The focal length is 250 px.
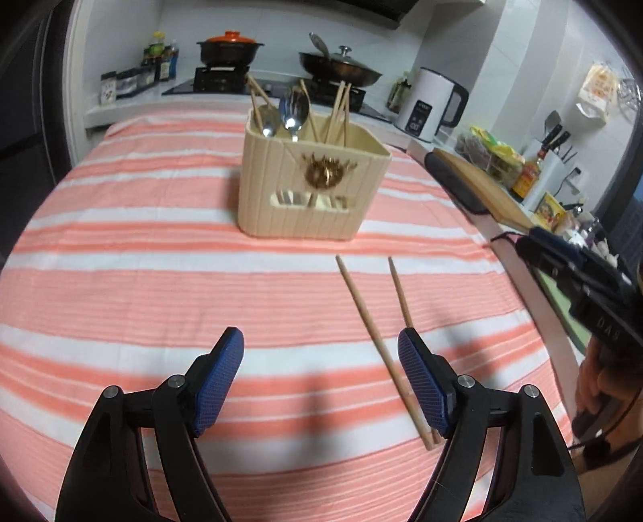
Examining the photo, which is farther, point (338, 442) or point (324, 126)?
point (324, 126)

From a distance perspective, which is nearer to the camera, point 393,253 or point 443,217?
point 393,253

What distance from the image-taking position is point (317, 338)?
0.219 metres

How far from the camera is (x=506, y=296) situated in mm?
328

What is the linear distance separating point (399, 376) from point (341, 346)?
6.4cm

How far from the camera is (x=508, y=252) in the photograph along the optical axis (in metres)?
0.366

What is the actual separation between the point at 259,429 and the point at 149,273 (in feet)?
0.599

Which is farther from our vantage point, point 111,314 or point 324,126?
point 324,126

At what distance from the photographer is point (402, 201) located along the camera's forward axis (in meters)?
0.439

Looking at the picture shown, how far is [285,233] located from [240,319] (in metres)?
0.118

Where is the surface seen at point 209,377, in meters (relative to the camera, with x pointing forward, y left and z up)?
(0.075, 0.038, -0.039)

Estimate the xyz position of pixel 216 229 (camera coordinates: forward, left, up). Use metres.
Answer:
(0.277, 0.123, 0.044)

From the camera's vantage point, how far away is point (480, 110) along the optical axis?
26.06 inches

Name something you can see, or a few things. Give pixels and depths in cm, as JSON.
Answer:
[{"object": "orange-and-white striped cloth", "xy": [161, 281], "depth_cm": 21.1}, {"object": "cream utensil holder", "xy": [312, 185], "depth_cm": 24.4}]

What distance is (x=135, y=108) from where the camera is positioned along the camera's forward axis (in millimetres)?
422

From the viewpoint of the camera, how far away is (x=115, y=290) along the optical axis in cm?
18.6

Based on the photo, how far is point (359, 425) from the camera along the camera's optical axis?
0.564ft
